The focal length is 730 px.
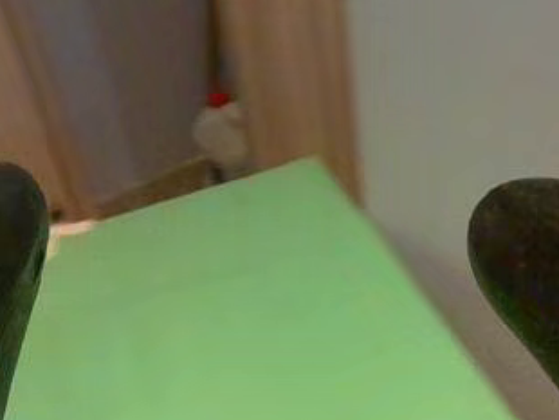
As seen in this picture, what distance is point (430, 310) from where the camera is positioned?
1.376ft

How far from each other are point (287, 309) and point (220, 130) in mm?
619

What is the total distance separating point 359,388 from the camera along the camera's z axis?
1.239 feet

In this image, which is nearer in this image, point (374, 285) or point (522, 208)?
point (522, 208)

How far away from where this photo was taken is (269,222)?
513 mm

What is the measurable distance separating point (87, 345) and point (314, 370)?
0.140 meters

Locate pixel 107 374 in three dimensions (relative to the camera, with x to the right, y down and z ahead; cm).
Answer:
(-9.8, 9.4, 41.1)

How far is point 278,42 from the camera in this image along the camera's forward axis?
0.794 metres

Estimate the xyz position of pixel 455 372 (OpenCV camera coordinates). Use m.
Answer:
(0.088, 0.082, 0.377)

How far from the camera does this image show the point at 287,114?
843mm

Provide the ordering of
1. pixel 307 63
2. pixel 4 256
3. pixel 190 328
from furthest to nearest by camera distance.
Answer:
1. pixel 307 63
2. pixel 190 328
3. pixel 4 256

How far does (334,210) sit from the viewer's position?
0.517 meters

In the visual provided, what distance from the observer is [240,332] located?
0.426 metres

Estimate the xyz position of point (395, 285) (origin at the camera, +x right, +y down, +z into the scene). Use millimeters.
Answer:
(69, 45, 442)

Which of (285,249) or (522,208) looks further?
(285,249)

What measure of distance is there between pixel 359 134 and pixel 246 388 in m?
0.173

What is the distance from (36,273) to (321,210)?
42.7 cm

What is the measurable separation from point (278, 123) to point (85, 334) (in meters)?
0.477

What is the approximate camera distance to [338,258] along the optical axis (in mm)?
471

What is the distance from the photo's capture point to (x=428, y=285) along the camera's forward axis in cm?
45.2

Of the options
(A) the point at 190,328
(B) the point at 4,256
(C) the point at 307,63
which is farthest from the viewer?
(C) the point at 307,63

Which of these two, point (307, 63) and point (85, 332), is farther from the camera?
point (307, 63)

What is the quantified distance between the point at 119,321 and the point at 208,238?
91 millimetres
